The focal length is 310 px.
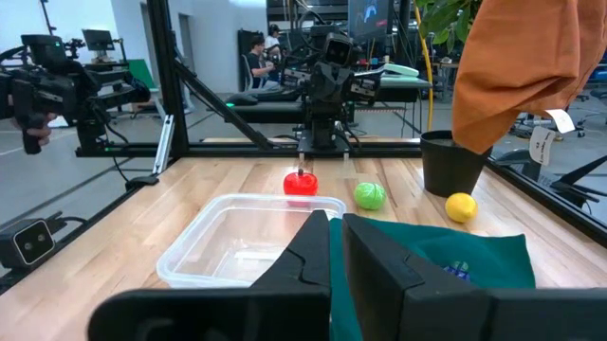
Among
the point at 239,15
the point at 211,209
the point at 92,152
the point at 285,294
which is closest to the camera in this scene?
the point at 285,294

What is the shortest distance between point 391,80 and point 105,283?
0.948 m

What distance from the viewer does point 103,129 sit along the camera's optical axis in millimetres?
787

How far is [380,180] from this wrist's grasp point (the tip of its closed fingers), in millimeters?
536

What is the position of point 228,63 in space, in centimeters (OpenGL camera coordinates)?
(-118.4, 179.3, -501.9)

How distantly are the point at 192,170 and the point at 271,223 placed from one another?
0.355m

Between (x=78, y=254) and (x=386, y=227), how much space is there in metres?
0.422

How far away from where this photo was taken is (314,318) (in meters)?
0.037

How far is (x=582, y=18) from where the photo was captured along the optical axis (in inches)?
13.06

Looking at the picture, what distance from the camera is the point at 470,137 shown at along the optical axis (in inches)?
14.73

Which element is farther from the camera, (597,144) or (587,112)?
(587,112)

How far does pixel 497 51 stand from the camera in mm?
316

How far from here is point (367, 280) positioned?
76mm

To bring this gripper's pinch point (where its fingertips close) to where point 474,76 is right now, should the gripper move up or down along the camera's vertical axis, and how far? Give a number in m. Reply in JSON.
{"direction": "up", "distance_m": 0.123}

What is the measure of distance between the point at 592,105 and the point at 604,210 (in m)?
3.522

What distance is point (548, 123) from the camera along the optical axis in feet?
1.294

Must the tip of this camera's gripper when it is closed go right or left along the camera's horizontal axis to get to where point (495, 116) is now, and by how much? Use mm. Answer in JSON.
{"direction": "right", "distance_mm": 196}

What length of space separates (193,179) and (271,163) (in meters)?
0.180

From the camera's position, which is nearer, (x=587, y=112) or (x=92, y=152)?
(x=92, y=152)

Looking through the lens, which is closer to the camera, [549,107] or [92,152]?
[549,107]

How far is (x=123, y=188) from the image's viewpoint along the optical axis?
63.2 cm

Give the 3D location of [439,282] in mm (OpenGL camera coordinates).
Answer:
(28, -22, -61)

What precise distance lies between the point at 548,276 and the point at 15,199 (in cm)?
316.3

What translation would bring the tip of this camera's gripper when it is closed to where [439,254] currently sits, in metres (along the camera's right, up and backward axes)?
(0.153, -0.076, -0.252)

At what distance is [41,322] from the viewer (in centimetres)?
30.2

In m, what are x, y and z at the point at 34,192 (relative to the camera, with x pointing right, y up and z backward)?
(-2.112, -0.149, -2.428)

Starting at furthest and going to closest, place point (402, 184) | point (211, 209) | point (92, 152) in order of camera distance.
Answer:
point (92, 152), point (402, 184), point (211, 209)
